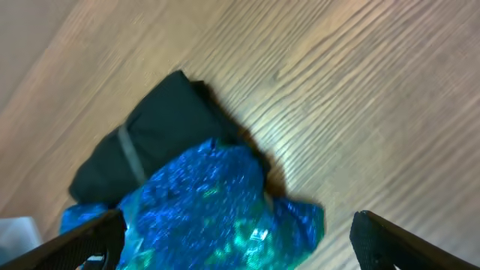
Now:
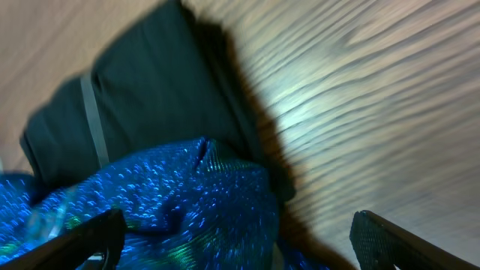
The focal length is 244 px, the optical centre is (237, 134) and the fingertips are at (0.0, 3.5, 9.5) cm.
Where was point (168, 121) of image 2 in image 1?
[186, 139]
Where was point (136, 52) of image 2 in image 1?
[157, 107]
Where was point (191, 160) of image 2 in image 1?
[205, 154]
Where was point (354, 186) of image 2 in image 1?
[302, 153]
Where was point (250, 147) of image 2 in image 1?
[237, 141]
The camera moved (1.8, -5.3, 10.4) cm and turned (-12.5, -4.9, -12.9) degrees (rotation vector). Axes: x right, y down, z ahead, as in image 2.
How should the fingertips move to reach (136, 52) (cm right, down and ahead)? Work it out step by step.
In image 1: (157, 107)
Lens distortion: small
With the camera's turn undone = (157, 107) rotated by (12.5, 4.9, 12.9) degrees = (190, 37)
Shift in x = 190 - 136 = 54 px
Pixels from centre = 190 - 237 = -47 px
Depth = (focal length * move right - pixels from centre * move ahead) / shift = (244 * 1.8 - (-47) * 10.4) / 54 = (439.2 - (-488.8)) / 54 = 928 / 54 = 17.2 cm
Right of the camera = (x - centre x) * depth / focal length = (136 - 237) * 17.2 / 244 = -7.1 cm
Down from the camera = (y - centre y) * depth / focal length = (52 - 134) * 17.2 / 244 = -5.8 cm
Offset = (right, down, depth) - fingertips = (-7.1, -5.8, 17.2) - (0.0, 3.5, 9.5) = (-7.1, -9.3, 7.7) cm
Would the fingertips close on that exact spot? no
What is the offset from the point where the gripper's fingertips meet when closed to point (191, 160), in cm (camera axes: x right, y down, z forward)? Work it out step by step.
In image 1: (205, 154)
Lens distortion: small
With the camera's turn undone = (205, 154) rotated by (12.5, 4.9, 12.9) degrees = (228, 96)
Shift in y = 96 - 160 = -64 px
Pixels from centre = 96 - 134 = -38 px
Depth = (focal length * move down - pixels from centre * move ahead) / shift = (244 * (-5.3) - (-38) * 10.4) / (-64) = (-1293.2 - (-395.2)) / (-64) = -898 / (-64) = 14.0 cm
Right of the camera = (x - centre x) * depth / focal length = (191 - 237) * 14.0 / 244 = -2.6 cm
Down from the camera = (y - centre y) * depth / focal length = (160 - 134) * 14.0 / 244 = 1.5 cm
Offset = (right, down, depth) - fingertips = (-2.6, 1.5, 14.0) - (0.0, 3.5, 9.5) = (-2.6, -2.0, 4.5) cm
Would the fingertips close on that exact spot? no
